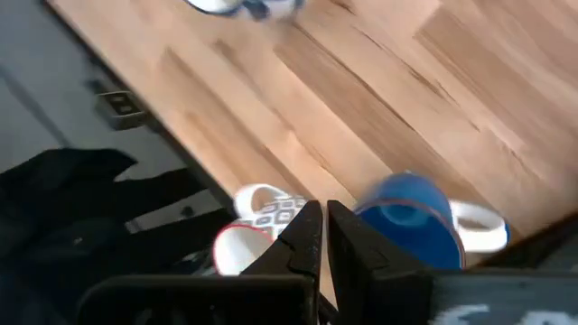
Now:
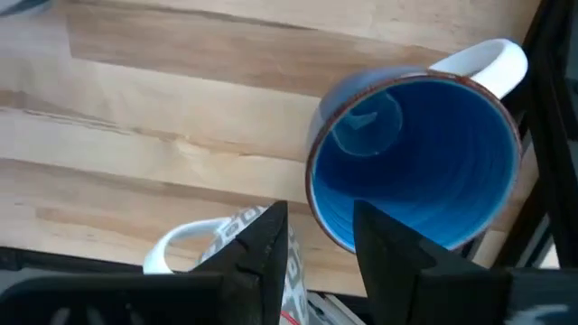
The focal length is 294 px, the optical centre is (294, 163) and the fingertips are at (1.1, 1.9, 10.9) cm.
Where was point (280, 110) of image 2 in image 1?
[361, 158]
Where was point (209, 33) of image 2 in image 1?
[356, 93]
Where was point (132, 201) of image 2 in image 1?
[239, 143]
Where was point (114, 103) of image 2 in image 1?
[273, 87]
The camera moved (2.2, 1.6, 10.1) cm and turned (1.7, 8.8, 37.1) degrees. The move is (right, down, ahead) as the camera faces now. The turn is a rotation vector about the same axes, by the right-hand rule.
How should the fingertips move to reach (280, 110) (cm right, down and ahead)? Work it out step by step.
Match in image 1: (361, 158)
Lens distortion: small
Without the rotation = (361, 158) rotated by (-1.7, -8.8, -37.1) degrees = (304, 142)
Shift in y = 142 − 110 = 32 px
Pixels from centre = 142 − 163 = -21 px
Depth = (focal length × move down − pixels from centre × move ahead) ÷ shift = (294 × 1.6 − (-21) × 10.1) ÷ 32 = (470.4 − (-212.1)) ÷ 32 = 682.5 ÷ 32 = 21.3 cm
Right of the camera = (x − centre x) × depth ÷ focal length = (280 − 294) × 21.3 ÷ 294 = -1.0 cm
Down from the camera = (y − centre y) × depth ÷ focal length = (110 − 163) × 21.3 ÷ 294 = -3.8 cm
From the fingertips = (right, down, depth) − fingertips = (-1.0, -3.8, 21.3) − (1.1, 1.9, 10.9) = (-2.1, -5.7, 10.4) cm
Is that point where the fingertips would close? no
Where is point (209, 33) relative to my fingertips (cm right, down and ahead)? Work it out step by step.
Match in image 1: (356, 93)
Lens distortion: small
Without the rotation = (356, 93) rotated by (-1.7, -8.8, -37.1) degrees = (262, 93)
Shift in y = 93 − 33 = 60 px
Pixels from centre = 93 − 163 = -70 px
Depth = (focal length × move down − pixels from centre × move ahead) ÷ shift = (294 × 1.6 − (-70) × 10.1) ÷ 60 = (470.4 − (-707)) ÷ 60 = 1177.4 ÷ 60 = 19.6 cm
Right of the camera = (x − centre x) × depth ÷ focal length = (209 − 294) × 19.6 ÷ 294 = -5.7 cm
Down from the camera = (y − centre y) × depth ÷ focal length = (33 − 163) × 19.6 ÷ 294 = -8.7 cm
From the fingertips = (right, down, depth) − fingertips = (-5.7, -8.7, 19.6) − (1.1, 1.9, 10.9) = (-6.8, -10.6, 8.7) cm
Is that point where the fingertips would close? no
